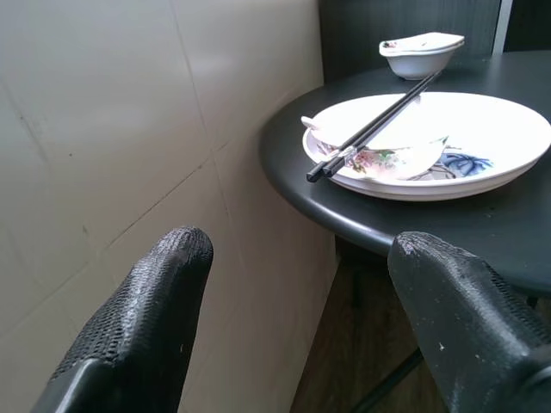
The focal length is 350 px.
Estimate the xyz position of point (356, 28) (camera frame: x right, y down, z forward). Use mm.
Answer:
(191, -431, 843)

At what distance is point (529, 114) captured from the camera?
0.32 m

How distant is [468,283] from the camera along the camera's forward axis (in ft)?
0.23

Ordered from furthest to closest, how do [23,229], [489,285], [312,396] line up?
[312,396]
[23,229]
[489,285]

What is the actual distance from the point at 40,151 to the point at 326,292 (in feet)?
2.90

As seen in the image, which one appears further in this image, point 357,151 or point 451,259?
point 357,151

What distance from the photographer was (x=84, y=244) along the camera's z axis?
0.29m

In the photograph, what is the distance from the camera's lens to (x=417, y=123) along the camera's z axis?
15.18 inches

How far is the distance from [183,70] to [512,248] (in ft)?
1.17

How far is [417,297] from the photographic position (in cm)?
8.5

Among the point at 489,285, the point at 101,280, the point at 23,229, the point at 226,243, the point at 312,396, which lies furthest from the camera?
the point at 312,396

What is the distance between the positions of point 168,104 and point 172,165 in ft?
0.21

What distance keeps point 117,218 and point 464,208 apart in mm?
304

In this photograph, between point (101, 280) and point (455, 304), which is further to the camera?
point (101, 280)

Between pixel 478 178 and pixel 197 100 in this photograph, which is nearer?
pixel 478 178

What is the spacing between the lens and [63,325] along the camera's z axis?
28.2 centimetres

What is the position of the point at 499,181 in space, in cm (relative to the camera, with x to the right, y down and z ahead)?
(16.9, -2.0, 26.5)

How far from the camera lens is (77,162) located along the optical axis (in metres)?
0.28

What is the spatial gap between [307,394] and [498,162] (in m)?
0.73

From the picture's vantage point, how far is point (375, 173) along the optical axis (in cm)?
29.7

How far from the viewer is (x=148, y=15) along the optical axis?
0.34m

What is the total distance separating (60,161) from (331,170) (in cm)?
20.5

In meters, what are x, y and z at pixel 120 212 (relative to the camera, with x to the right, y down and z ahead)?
(-0.146, 0.005, 0.325)
